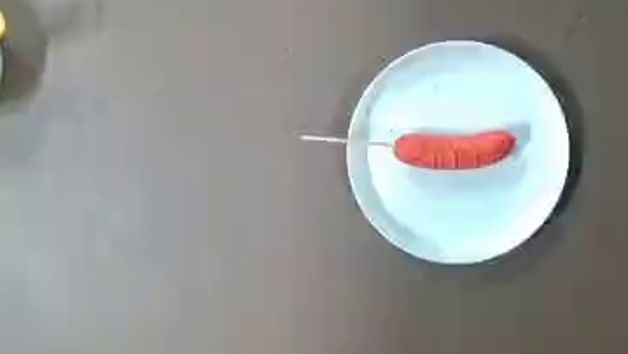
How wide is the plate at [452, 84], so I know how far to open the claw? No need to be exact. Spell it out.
nineteen centimetres
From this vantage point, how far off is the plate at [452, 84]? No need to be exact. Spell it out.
fifty-six centimetres
